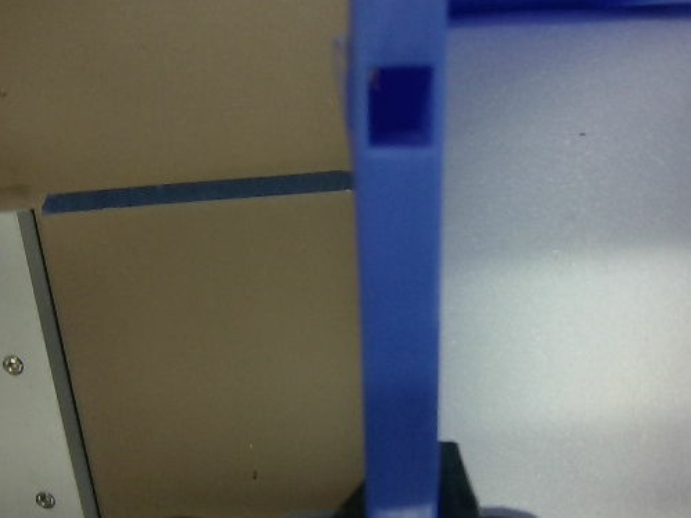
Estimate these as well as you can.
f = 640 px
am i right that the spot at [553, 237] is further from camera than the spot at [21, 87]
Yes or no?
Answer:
No.
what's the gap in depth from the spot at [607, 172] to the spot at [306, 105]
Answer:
9.4cm.
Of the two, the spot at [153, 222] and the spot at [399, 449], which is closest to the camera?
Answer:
The spot at [399, 449].
